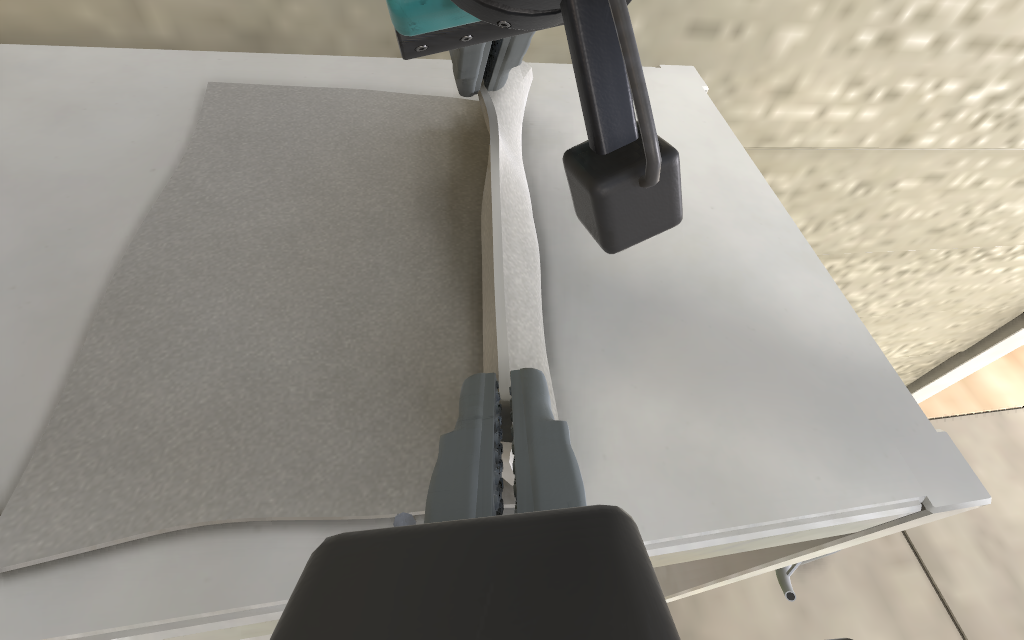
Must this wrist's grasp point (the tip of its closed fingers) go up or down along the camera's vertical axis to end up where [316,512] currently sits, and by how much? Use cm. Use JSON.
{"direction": "down", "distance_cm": 4.4}

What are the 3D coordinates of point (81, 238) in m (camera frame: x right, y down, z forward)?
(-0.207, -0.039, 0.238)

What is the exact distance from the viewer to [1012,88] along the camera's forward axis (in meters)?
0.58

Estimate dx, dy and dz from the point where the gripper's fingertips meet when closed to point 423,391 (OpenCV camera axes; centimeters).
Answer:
(-3.5, 0.5, 4.1)

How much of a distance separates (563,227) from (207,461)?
0.665 feet

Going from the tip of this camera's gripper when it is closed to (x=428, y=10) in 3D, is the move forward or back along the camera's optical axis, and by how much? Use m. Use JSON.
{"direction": "back", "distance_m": 0.031}

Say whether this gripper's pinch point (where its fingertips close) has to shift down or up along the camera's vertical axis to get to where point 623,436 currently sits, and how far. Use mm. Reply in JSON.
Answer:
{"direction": "down", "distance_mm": 25}

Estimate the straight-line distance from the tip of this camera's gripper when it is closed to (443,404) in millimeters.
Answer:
48

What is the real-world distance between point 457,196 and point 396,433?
0.14 meters

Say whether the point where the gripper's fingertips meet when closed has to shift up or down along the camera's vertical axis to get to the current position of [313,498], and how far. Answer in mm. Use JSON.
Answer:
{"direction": "down", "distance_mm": 39}

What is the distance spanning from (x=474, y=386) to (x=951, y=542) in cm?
186.9

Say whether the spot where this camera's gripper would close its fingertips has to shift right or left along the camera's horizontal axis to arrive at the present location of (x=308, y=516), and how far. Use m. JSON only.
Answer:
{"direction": "left", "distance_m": 0.070}

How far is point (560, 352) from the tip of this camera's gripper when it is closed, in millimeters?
72

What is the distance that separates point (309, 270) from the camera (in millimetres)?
239

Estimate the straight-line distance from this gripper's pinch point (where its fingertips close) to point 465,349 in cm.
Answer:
6.1

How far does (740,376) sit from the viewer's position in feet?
0.78

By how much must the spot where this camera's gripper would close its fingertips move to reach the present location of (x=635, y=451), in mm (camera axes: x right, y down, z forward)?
(54, 31, 42)

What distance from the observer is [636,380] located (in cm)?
23.0

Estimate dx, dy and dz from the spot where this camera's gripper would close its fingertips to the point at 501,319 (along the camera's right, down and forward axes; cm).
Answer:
(-0.2, -2.5, 2.7)

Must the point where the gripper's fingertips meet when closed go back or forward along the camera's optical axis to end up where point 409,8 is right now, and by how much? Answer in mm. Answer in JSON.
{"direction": "back", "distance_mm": 33}
